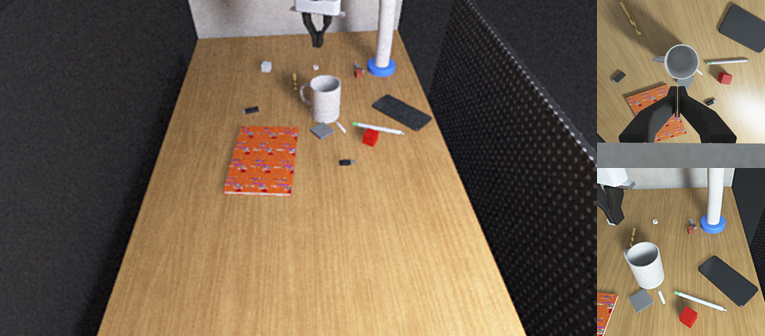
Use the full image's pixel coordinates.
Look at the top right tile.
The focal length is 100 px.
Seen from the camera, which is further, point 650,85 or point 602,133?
point 602,133

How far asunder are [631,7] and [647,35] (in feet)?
0.263

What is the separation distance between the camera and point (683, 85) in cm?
36.3

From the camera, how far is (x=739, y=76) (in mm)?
372

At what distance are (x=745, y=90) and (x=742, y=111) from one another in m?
0.094

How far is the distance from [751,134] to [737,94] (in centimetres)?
22.7

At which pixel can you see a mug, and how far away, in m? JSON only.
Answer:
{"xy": [680, 61], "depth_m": 0.338}

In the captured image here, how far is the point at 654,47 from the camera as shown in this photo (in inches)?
12.68

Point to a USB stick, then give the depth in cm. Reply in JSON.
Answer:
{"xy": [710, 102], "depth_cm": 39.1}

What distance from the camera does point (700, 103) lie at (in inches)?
3.62

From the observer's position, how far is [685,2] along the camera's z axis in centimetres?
28.6

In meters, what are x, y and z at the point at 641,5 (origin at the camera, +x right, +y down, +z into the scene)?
(-0.110, -0.218, 0.282)

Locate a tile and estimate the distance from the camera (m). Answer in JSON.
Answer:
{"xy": [685, 82], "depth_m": 0.359}

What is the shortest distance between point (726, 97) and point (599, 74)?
1.515ft

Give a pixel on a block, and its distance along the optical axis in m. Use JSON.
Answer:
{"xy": [724, 78], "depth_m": 0.338}

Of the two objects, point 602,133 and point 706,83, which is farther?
point 602,133

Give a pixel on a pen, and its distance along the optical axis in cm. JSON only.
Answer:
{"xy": [727, 61], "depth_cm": 34.2}

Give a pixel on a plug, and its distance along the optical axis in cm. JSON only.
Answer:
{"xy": [699, 72], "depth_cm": 35.0}

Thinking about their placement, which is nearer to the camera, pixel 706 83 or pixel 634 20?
pixel 634 20

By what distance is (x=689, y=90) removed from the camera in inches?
14.98

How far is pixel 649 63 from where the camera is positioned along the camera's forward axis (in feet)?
1.109

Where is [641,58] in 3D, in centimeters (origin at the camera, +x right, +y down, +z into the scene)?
(-13.0, -8.4, 33.1)

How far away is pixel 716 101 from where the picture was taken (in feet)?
1.293
